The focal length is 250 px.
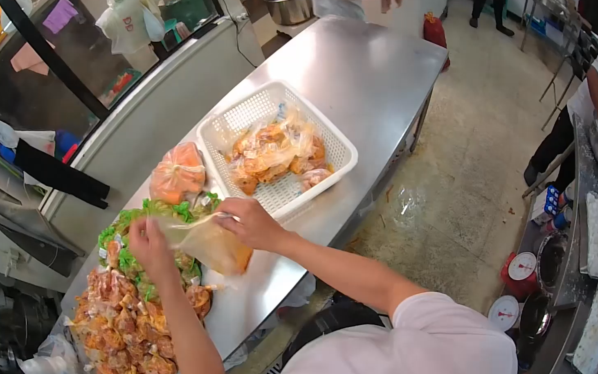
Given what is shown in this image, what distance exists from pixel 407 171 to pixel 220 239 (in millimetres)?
1501

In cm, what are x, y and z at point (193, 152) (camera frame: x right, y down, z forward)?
(-36.1, -11.8, 80.6)

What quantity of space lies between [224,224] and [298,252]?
5.27 inches

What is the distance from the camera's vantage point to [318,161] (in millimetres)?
734

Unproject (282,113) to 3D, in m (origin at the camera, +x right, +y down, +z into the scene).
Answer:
(-0.057, -0.260, 0.869)

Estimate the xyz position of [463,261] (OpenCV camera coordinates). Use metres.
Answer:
(1.058, 0.473, 1.301)

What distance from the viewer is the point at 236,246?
478 mm

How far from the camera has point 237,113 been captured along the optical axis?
0.830 metres

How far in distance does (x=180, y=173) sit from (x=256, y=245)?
49.3 cm

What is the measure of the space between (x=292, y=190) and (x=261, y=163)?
0.118 m

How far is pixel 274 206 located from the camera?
2.351ft

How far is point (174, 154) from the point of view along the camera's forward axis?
800 millimetres

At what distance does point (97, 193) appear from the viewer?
1138 mm

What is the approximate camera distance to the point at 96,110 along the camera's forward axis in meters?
0.995

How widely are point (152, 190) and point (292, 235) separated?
58.9 centimetres

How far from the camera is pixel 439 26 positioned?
1.567m

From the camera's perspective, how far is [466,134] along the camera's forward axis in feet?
5.252
